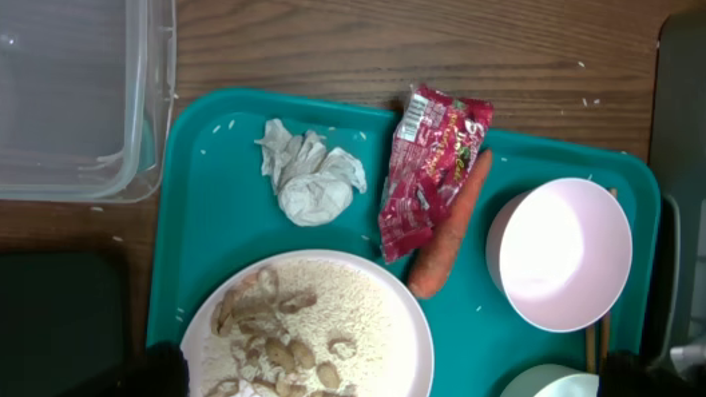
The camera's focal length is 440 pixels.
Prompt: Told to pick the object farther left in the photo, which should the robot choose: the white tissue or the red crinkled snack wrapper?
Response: The white tissue

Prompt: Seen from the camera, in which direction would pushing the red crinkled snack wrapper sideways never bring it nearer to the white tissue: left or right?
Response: Right

